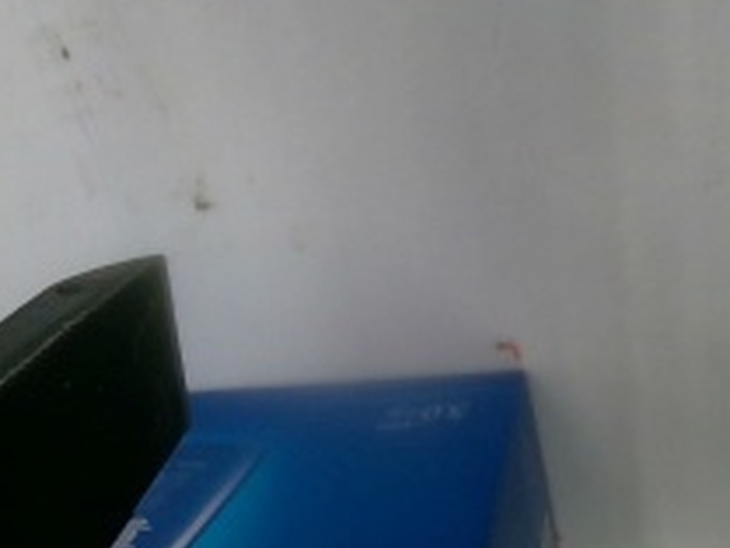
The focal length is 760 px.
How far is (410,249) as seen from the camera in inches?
11.44

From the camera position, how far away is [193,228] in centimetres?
31.7

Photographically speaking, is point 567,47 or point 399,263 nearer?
point 567,47

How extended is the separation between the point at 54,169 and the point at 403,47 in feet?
0.516

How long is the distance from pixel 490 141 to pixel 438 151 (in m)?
0.020

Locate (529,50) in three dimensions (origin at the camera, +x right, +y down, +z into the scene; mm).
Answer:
(55, -75, 248)

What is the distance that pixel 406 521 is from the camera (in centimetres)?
23.1

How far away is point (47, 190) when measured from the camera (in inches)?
13.05

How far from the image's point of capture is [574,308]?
0.279 m

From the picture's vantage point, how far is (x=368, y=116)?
27.5cm

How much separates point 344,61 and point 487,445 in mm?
143

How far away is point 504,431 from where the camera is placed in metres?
0.262

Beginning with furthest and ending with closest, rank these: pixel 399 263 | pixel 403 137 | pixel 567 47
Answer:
1. pixel 399 263
2. pixel 403 137
3. pixel 567 47

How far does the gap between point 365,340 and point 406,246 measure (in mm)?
47

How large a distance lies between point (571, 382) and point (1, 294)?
0.254m

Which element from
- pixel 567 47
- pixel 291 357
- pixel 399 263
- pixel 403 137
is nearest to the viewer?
pixel 567 47

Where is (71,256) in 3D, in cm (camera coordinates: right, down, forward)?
(-12.3, -0.8, 34.1)

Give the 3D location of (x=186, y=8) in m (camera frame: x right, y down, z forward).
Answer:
(-0.063, -0.096, 0.281)

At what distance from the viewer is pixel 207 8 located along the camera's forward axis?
0.278 m

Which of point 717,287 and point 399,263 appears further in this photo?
point 399,263

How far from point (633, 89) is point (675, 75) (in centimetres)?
1.4

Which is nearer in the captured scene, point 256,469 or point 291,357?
point 256,469

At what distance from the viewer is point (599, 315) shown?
277 millimetres
